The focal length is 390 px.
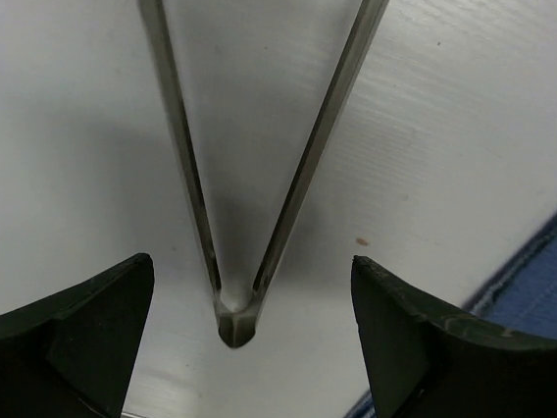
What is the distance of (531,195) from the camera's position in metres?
0.17

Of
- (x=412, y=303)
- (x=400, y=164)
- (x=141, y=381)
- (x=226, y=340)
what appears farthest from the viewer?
(x=141, y=381)

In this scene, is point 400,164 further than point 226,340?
No

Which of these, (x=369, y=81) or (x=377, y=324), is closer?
(x=377, y=324)

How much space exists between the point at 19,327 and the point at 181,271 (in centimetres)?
12.3

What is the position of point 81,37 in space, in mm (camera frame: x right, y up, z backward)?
(-74, 64, -142)

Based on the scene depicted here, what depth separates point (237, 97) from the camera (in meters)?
0.15

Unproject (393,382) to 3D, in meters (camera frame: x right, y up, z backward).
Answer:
(0.030, -0.045, -0.099)

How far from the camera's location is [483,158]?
161 mm

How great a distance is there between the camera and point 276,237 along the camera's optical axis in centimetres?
18.6

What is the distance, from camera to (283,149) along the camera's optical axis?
0.533ft

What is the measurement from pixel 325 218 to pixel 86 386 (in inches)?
4.63

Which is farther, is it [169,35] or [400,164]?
[400,164]

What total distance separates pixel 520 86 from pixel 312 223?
9.7 cm

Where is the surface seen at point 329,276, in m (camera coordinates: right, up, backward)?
(0.026, -0.034, -0.197)

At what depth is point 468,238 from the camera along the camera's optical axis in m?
0.18

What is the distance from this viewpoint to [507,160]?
16.1 centimetres

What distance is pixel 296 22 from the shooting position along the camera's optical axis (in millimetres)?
137

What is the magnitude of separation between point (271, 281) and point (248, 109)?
90 millimetres

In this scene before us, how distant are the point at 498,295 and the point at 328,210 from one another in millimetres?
99

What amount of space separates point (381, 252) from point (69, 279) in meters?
0.17

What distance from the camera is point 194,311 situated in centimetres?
21.5

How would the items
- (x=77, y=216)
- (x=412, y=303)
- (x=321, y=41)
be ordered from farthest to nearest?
(x=77, y=216), (x=321, y=41), (x=412, y=303)
